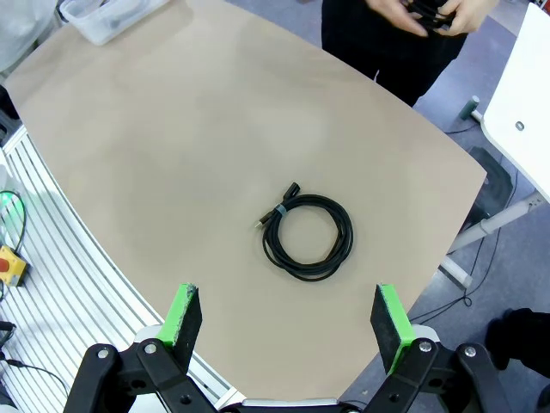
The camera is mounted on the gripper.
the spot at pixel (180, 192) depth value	51.2 centimeters.
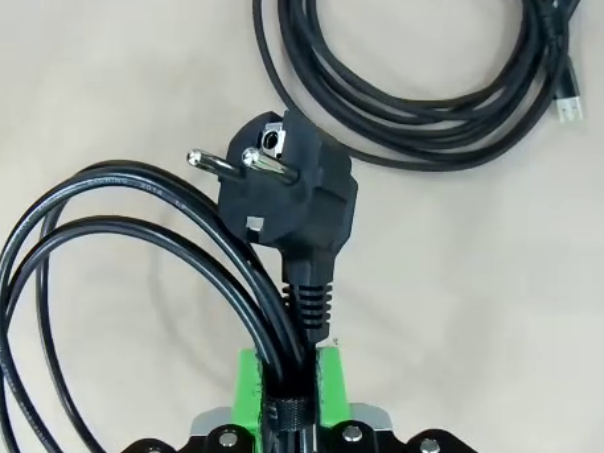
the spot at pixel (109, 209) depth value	26.7 centimeters.
